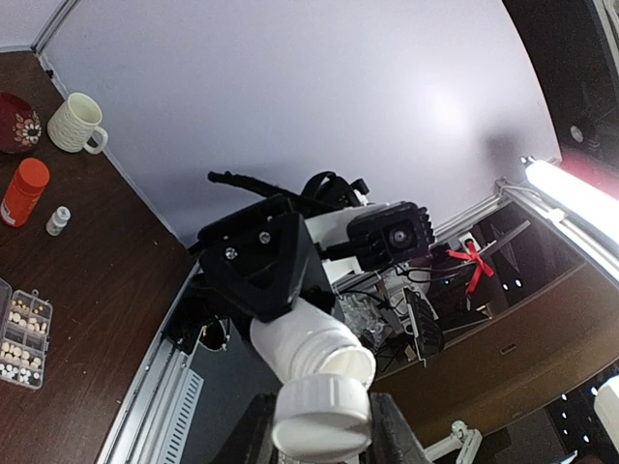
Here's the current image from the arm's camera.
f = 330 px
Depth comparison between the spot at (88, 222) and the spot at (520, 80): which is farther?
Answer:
the spot at (520, 80)
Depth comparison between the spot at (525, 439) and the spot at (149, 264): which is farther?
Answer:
the spot at (525, 439)
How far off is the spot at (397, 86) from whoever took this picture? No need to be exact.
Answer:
25 in
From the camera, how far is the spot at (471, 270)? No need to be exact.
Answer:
24 in
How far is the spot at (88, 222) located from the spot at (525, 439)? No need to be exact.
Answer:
191 in
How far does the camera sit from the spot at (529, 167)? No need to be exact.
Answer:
22 in
